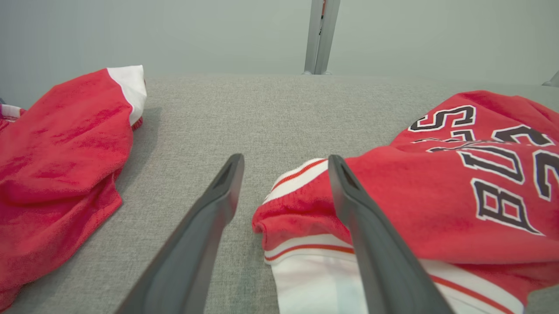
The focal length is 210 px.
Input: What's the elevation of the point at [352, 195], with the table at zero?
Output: 8.1 centimeters
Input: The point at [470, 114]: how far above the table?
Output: 3.4 centimeters
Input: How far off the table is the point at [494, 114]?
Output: 3.7 centimeters
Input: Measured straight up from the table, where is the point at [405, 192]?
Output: 4.5 centimeters
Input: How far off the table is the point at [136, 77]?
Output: 4.9 centimeters
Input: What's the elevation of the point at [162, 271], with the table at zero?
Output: 8.4 centimeters
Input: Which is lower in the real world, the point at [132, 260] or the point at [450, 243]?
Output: The point at [132, 260]
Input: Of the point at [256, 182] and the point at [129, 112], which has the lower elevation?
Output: The point at [256, 182]
